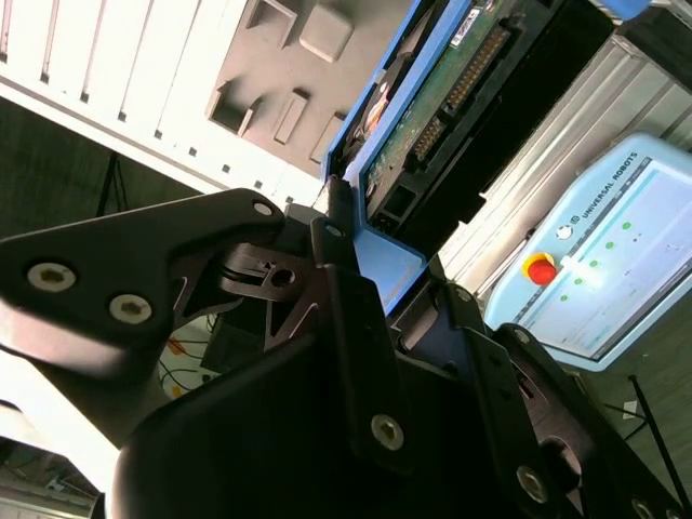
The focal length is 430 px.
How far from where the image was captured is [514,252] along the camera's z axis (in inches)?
21.15

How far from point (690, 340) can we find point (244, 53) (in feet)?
6.703

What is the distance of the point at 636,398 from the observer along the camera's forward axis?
6.209ft

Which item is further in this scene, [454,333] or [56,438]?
[454,333]

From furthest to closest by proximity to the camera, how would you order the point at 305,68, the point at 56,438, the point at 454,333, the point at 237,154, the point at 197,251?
the point at 237,154
the point at 305,68
the point at 454,333
the point at 197,251
the point at 56,438

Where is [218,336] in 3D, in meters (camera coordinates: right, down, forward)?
(-0.364, 0.231, 1.236)

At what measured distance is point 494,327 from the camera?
0.548 meters

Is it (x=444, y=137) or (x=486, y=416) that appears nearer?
(x=486, y=416)

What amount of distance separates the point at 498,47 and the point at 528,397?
0.295ft

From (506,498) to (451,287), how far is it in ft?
0.230

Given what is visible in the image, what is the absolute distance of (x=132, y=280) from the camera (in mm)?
72

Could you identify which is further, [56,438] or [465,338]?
[465,338]

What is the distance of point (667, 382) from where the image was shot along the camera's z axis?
1.842 metres

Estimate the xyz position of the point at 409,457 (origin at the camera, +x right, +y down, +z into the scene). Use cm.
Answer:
(1.0, 3.0, 6.4)

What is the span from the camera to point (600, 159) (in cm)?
43.4

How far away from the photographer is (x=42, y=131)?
4.197 ft

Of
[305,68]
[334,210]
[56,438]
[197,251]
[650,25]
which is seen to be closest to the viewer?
[56,438]

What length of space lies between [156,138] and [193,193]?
95.7 cm

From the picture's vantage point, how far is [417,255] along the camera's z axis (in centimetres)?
13.1

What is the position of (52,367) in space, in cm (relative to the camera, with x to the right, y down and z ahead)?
(-4.5, 1.7, 6.5)

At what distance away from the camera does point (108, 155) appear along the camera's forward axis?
1.314m

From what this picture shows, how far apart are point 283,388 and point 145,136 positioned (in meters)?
0.472

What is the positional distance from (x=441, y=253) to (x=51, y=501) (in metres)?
0.983
